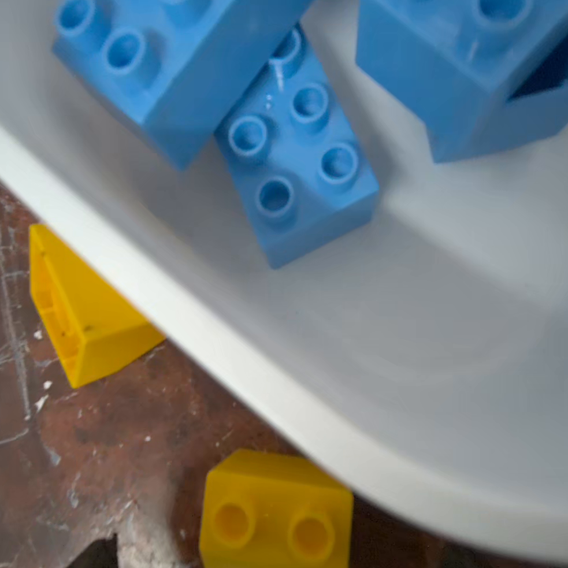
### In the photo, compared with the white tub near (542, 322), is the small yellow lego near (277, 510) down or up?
Down.

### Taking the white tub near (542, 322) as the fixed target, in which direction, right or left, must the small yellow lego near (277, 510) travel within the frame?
Right.

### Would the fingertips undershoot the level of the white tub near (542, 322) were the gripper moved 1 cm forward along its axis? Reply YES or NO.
YES.

